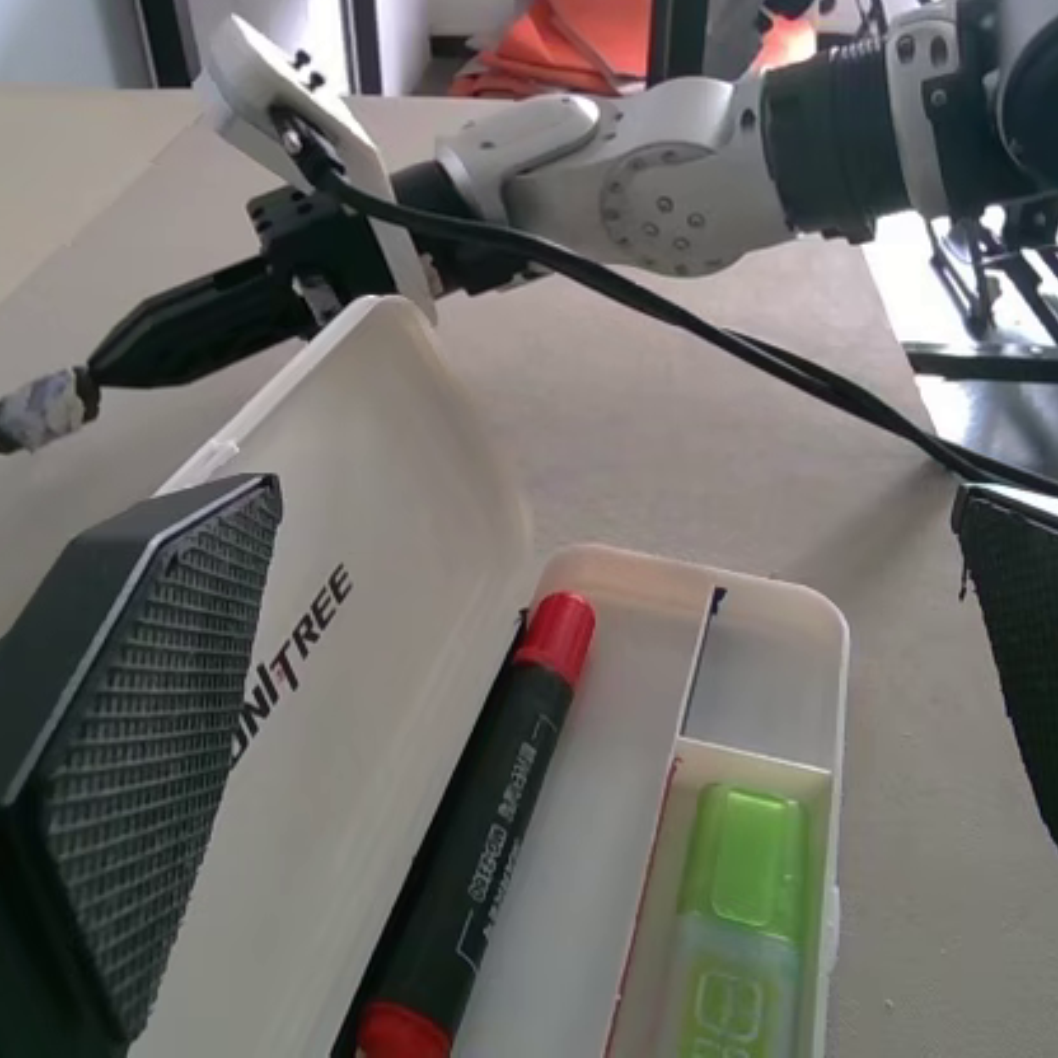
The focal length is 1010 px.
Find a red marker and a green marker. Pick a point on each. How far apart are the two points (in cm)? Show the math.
Red marker: pixel (415, 1008), depth ≈ 18.2 cm
Green marker: pixel (743, 899), depth ≈ 19.9 cm
Gap across the image ≈ 6.4 cm
Depth gap = 19.9 − 18.2 = 1.7 cm
Straight-line distance = √(gap across the image² + depth gap²) = √(6.4² + 1.7²) = 6.6 cm
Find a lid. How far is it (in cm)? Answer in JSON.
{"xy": [398, 586], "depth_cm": 24.3}
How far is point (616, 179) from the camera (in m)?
0.330
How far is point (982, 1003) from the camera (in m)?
0.201
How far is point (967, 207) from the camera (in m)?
0.305
